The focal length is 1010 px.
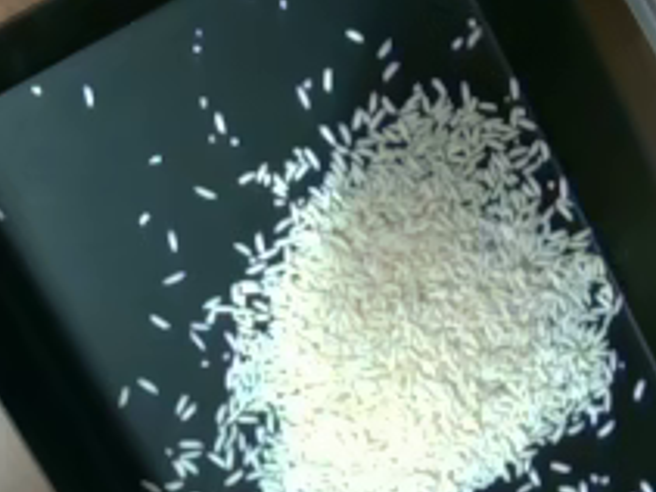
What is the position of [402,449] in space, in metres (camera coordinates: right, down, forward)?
(0.023, 0.064, 0.316)

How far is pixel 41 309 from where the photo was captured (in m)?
0.294

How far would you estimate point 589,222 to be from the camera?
1.058 ft

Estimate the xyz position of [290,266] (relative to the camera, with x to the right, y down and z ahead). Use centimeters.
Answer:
(-1.2, 0.6, 30.6)

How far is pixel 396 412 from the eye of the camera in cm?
31.5

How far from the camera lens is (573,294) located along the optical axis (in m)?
0.324

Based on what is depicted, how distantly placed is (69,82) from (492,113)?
0.417 feet

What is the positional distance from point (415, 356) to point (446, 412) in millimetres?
21

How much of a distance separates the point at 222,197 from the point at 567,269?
0.110 metres

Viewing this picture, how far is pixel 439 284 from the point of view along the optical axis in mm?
315

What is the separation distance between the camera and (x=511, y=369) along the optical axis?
321 mm

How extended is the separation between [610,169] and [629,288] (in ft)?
0.129

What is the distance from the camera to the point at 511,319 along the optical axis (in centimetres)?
32.0

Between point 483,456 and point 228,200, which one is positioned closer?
point 228,200

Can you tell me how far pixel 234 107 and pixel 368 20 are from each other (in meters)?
0.048

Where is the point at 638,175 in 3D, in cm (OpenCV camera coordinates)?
(9.0, -2.0, 30.6)

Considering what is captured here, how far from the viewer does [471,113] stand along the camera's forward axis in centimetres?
31.3

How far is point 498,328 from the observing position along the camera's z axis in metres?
0.319

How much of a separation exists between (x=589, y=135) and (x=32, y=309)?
17.4 cm
